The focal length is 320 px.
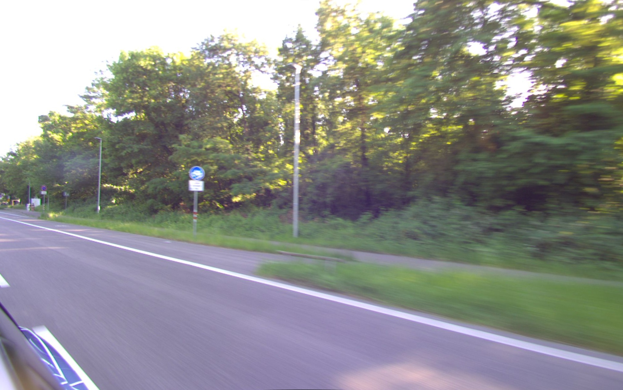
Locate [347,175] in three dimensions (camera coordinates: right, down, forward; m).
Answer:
(2.23, -0.95, 17.61)

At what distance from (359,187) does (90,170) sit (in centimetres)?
3926

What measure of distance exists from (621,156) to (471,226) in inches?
215

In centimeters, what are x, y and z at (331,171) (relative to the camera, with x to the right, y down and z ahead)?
(128, -114, 1664)

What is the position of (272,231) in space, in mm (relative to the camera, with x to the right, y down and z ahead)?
(-1885, 1969, 17595)

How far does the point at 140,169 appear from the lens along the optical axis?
115 ft

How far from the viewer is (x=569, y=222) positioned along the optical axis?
405 inches

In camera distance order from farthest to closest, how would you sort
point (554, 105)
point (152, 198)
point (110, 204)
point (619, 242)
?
point (110, 204), point (152, 198), point (554, 105), point (619, 242)

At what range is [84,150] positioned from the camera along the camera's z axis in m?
45.9

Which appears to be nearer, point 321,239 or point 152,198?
point 321,239

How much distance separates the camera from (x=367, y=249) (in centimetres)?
1254

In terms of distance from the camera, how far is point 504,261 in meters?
9.68

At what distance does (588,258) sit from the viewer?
351 inches

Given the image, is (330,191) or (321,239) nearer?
(321,239)

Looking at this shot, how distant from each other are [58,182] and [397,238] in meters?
55.3

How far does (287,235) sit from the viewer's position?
16.3m

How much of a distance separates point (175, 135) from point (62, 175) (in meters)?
29.0

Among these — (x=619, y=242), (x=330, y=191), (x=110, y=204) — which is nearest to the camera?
(x=619, y=242)

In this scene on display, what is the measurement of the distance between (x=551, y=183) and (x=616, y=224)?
3318mm

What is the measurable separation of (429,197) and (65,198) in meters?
48.4

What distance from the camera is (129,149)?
26364 millimetres

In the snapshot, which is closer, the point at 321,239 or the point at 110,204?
the point at 321,239

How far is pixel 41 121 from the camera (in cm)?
6239
